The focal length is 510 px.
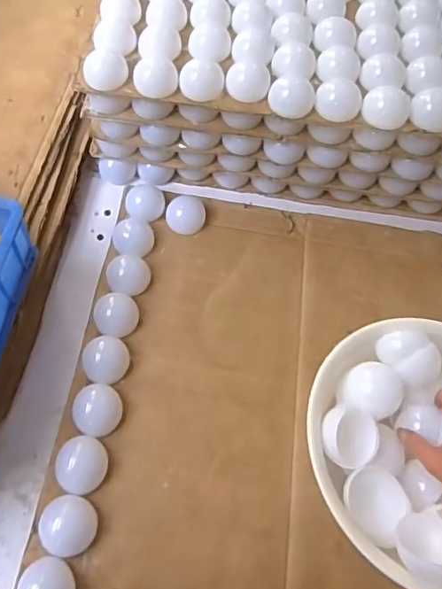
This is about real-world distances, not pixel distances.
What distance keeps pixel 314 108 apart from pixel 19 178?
0.466m

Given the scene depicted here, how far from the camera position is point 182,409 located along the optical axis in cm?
73.7

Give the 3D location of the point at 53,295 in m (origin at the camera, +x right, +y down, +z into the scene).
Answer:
(-0.259, -0.002, 0.785)

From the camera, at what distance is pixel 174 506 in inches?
27.31

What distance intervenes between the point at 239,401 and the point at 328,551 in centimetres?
19.9

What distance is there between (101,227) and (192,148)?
20.1 cm

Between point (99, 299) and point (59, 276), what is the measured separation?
0.289 ft

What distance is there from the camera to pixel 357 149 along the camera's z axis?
78.4 centimetres

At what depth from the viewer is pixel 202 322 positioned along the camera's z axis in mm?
791

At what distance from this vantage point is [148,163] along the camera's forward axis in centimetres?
85.2

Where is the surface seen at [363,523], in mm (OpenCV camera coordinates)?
(154, 245, 628)

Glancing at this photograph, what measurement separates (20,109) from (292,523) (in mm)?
754

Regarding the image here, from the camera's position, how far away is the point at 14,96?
850 mm

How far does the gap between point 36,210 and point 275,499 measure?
52.6 centimetres

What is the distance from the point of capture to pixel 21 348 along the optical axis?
72.6cm

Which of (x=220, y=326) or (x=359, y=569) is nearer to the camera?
(x=359, y=569)

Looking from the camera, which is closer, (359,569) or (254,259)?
(359,569)

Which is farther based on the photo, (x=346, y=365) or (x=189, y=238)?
(x=189, y=238)

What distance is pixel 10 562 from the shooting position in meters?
0.659

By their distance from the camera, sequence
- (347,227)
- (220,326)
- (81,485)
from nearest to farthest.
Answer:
(81,485) < (220,326) < (347,227)

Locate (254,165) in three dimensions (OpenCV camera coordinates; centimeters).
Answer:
(5.5, -22.1, 85.1)

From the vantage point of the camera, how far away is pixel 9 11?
94.0cm

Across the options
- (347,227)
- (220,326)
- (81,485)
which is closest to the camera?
(81,485)
